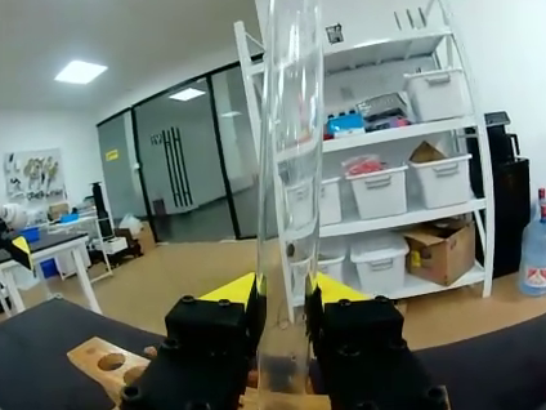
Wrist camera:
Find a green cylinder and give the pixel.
not in the image
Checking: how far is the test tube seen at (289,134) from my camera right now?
0.095 m
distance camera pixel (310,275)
0.099 m
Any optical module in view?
no
